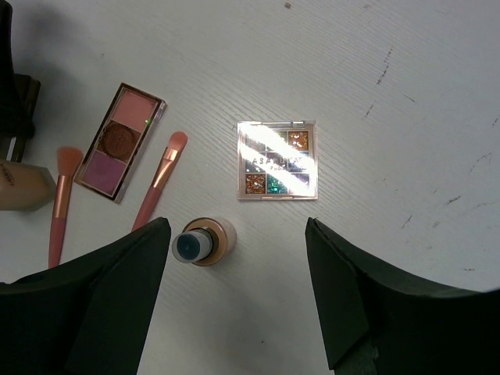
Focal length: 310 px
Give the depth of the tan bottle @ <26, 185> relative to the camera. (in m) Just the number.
0.256

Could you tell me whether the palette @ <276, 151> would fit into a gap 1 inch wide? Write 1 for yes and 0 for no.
0

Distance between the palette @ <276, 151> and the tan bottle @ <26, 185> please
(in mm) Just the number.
217

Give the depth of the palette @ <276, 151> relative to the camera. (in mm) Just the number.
279

